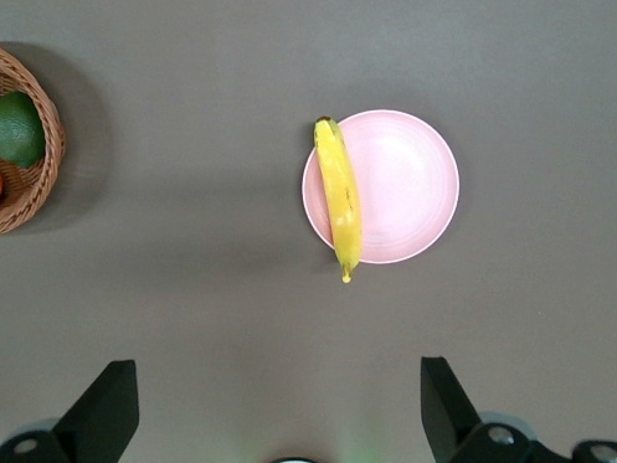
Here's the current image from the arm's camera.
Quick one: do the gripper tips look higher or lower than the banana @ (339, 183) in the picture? The gripper tips are lower in the picture.
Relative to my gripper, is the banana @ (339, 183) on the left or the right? Should be right.
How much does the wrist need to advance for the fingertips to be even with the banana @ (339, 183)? It's 0.412 m.
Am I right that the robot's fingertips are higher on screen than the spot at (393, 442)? Yes.
